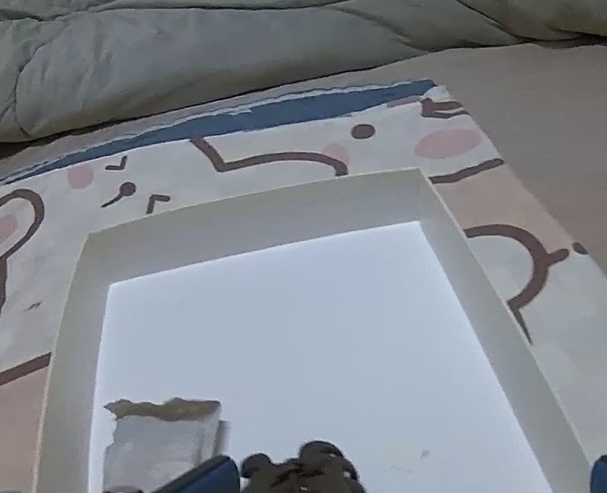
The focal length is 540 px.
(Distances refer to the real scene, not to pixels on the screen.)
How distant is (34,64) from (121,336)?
521 mm

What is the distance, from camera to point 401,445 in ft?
0.95

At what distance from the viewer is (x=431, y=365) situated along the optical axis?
329 millimetres

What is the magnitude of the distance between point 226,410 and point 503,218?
254 millimetres

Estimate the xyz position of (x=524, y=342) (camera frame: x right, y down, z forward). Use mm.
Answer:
(119, 51, 274)

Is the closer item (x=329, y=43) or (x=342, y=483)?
(x=342, y=483)

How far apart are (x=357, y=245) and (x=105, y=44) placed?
523 mm

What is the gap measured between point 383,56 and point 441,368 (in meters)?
0.54

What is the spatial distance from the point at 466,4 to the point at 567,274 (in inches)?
21.38

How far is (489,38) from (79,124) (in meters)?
0.61

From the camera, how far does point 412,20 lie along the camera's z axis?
72.9cm

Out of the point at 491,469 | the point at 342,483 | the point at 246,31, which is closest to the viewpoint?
the point at 342,483

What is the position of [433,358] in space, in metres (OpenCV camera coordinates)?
(0.082, 0.071, 0.334)

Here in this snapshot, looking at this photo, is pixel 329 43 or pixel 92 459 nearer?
pixel 92 459

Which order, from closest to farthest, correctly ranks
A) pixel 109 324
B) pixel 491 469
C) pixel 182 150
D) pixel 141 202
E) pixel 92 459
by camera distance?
pixel 491 469 → pixel 92 459 → pixel 109 324 → pixel 141 202 → pixel 182 150

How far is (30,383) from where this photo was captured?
36.6 centimetres

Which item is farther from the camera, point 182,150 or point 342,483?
point 182,150

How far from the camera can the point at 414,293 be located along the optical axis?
15.07 inches

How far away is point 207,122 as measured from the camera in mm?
622

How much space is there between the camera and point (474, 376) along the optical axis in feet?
1.04

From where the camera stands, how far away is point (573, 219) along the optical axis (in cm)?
43.8

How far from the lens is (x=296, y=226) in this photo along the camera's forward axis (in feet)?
1.43

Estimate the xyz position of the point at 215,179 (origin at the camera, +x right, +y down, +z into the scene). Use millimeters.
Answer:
(-88, -66, 530)
